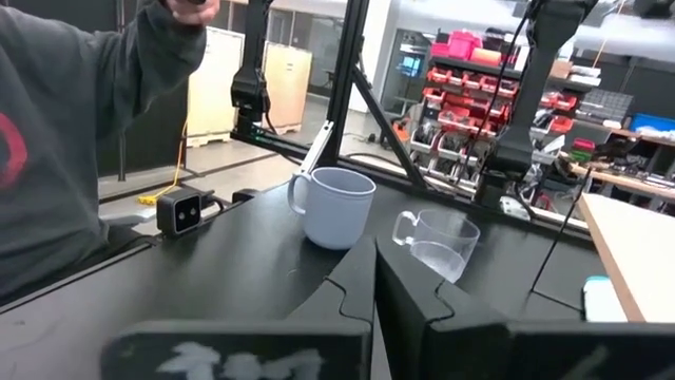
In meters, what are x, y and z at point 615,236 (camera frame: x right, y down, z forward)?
(0.230, 0.036, 0.283)

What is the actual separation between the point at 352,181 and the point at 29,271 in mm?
420

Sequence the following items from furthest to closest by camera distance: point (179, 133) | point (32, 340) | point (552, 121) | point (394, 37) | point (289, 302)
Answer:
point (394, 37) → point (179, 133) → point (552, 121) → point (289, 302) → point (32, 340)

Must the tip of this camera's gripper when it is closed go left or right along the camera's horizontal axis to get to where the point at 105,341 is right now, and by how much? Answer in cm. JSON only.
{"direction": "left", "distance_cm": 19.3}

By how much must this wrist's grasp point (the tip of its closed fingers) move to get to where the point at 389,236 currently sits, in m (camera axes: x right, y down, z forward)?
(0.067, 0.048, 0.419)

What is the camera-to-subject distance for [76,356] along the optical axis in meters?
0.254

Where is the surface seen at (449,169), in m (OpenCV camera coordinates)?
(0.700, -0.150, 2.176)

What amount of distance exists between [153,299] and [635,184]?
93.09 inches

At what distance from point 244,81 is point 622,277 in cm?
78.3

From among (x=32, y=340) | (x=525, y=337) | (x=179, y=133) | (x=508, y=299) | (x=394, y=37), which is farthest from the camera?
(x=394, y=37)

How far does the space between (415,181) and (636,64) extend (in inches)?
142.55

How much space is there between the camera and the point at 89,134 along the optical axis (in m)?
0.494

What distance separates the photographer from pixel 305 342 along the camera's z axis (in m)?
0.035

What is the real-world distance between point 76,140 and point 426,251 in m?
0.497

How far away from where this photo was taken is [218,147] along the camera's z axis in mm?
3490

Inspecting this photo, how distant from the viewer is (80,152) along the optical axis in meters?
0.488

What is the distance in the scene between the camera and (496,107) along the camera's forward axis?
200.4 cm

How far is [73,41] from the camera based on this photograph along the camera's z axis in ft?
1.502

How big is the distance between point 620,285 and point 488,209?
49.1 cm

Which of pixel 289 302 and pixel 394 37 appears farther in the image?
pixel 394 37

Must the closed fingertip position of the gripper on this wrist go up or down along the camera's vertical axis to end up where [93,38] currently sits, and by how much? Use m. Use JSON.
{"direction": "up", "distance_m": 0.238}

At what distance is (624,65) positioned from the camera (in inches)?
123.13

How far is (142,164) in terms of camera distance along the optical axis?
8.459 feet

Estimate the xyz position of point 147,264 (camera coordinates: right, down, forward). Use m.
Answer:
(-0.203, 0.075, 0.362)

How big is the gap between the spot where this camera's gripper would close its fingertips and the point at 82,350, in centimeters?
27.3

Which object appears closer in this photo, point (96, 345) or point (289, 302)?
point (96, 345)

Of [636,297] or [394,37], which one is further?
[394,37]
